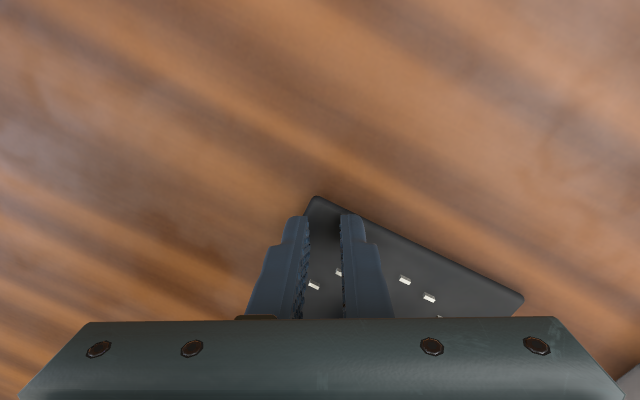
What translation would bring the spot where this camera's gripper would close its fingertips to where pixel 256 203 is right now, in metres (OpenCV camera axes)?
(-0.037, -0.015, 0.012)

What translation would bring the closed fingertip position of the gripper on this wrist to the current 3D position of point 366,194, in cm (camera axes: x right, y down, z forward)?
(2.2, -1.9, 0.3)

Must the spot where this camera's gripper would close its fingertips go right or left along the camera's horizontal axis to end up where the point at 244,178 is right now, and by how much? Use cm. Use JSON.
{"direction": "left", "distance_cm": 4.3}

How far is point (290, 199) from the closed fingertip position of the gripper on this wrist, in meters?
0.026

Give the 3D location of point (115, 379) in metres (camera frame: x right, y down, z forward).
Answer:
(-0.040, 0.035, 0.062)

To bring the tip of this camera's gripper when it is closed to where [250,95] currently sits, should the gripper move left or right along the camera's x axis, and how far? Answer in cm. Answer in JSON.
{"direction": "left", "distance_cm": 3.6}

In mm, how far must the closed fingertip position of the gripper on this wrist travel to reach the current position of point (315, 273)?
30

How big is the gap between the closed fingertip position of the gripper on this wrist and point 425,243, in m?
0.056

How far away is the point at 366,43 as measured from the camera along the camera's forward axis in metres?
0.140

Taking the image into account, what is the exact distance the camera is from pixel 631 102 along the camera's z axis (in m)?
0.138

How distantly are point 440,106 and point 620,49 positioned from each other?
0.072m

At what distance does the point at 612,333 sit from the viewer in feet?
0.597

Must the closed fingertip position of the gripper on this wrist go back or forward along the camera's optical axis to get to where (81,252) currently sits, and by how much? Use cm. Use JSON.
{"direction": "forward", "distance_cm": 3.8}

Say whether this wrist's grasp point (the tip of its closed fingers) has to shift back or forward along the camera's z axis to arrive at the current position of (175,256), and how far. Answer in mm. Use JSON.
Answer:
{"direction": "forward", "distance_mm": 31}

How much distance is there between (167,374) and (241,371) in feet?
0.048

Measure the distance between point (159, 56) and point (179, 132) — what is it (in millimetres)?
36

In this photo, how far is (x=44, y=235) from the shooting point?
0.653 ft

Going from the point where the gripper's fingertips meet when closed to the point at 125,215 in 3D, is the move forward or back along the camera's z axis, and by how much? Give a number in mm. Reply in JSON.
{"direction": "forward", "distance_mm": 24}

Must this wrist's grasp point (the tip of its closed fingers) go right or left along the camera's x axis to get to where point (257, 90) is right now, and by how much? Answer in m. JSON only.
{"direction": "left", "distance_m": 0.032}

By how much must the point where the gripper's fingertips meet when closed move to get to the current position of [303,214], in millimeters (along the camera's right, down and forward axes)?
(-11, -9, 7)
